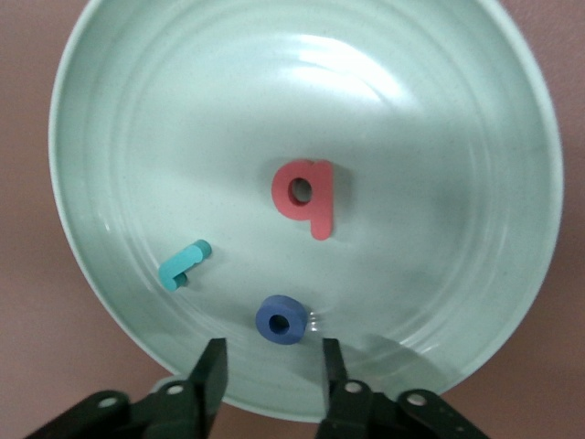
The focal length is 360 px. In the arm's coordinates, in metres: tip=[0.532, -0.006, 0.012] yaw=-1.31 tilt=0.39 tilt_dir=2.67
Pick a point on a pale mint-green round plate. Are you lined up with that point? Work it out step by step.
Pale mint-green round plate: pixel (186, 100)
Going straight down, the gripper lands at: (278, 345)
Offset right in the image ≈ -0.039 m
Offset up in the image ≈ 0.113 m
Image right, in the arm's axes = (cos(yaw), sin(yaw)) = (cos(-1.31), sin(-1.31)) = (0.258, -0.966)
Image up, in the arm's axes = (-sin(yaw), cos(yaw)) = (0.966, 0.258)
Move = offset right * image right + offset up * image up = -0.039 * (0.258, -0.966) + 0.113 * (0.966, 0.258) = (0.099, 0.067) m
Target = tip + move = (0.532, -0.006) + (0.099, 0.067) = (0.631, 0.061) m
Length of the move = sqrt(0.099^2 + 0.067^2) = 0.120 m
Lined up (within 0.02 m)? 0.120 >= 0.02, so no
